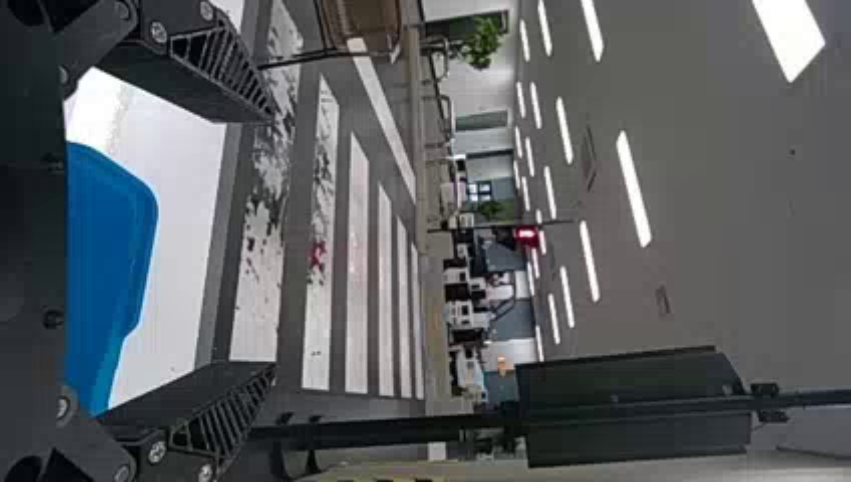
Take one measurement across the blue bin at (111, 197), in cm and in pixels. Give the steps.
Actual span: about 16.8 cm
Opposite edges: (111, 388), (113, 163)
Apparent span = sqrt((113 - 111)^2 + (388 - 163)^2) = 225 px
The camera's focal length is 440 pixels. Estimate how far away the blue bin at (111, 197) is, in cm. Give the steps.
Distance from the camera = focal length * actual span / apparent span = 440 * 16.8 / 225 = 32.9 cm
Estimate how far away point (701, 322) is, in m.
3.33
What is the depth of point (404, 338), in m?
5.16
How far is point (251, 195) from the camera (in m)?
2.12
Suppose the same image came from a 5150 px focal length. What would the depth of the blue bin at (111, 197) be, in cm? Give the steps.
Distance from the camera = focal length * actual span / apparent span = 5150 * 16.8 / 225 = 384.5 cm
